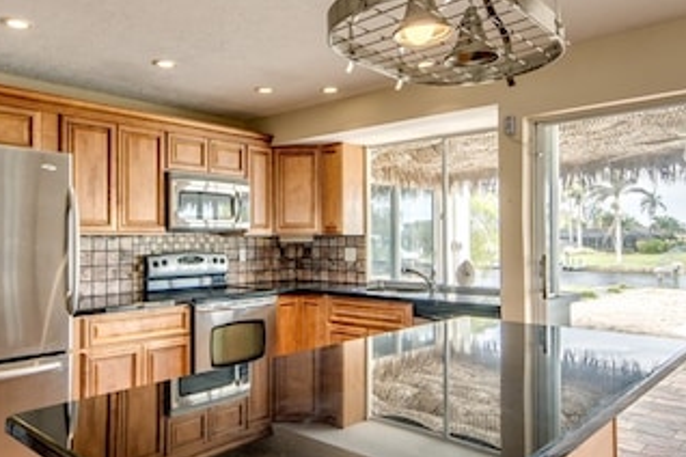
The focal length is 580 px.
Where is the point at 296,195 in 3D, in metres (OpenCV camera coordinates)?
(-0.42, -0.29, 4.98)

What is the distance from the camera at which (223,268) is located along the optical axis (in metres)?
4.78

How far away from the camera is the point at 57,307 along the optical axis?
2925 millimetres

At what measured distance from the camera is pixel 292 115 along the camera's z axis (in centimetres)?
494

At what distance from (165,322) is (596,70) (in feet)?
9.85

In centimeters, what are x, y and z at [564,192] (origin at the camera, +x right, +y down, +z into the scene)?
(127, -21, 358)

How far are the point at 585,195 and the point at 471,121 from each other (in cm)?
114

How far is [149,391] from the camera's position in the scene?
1512 mm

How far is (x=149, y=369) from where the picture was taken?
3.73 m

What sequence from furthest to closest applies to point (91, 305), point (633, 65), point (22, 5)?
point (91, 305) → point (633, 65) → point (22, 5)

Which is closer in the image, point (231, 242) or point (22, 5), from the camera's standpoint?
point (22, 5)

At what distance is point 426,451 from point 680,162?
2.71 m

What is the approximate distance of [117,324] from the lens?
3557 millimetres

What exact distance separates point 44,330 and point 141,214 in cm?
128

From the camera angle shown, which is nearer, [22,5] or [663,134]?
[22,5]

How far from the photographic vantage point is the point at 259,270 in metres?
5.27

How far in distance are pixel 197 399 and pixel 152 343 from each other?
248 centimetres

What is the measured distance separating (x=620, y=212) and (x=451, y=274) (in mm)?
1630

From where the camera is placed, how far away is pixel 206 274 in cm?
464

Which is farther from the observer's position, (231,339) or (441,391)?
(231,339)

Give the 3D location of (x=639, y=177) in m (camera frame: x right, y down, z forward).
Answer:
(1.58, -0.28, 3.35)

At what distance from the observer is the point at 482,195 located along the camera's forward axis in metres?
4.67

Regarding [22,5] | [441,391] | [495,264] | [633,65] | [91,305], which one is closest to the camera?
[441,391]
